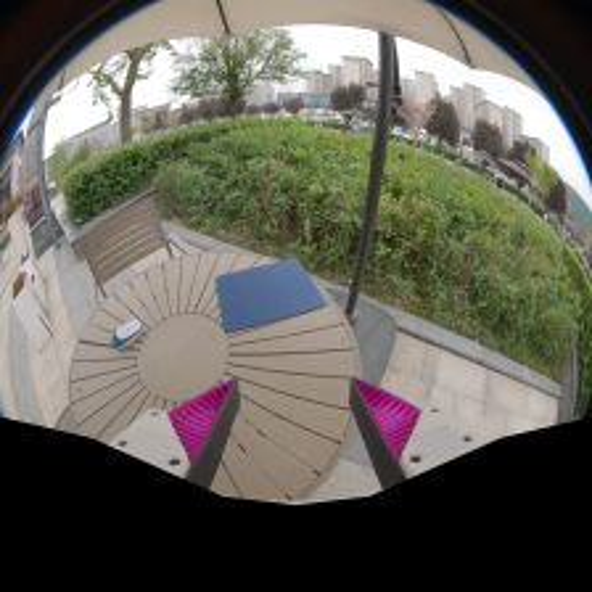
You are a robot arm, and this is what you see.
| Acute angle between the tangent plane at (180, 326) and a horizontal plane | 0 deg |
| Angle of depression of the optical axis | 45 deg |
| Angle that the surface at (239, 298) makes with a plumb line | 89 deg |
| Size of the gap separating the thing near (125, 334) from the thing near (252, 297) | 8.5 inches |
